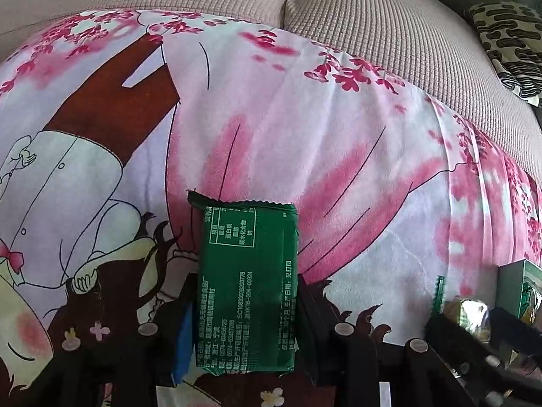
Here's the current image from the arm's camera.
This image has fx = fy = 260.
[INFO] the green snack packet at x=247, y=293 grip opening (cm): 3.9
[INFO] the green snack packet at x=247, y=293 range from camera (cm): 9.7
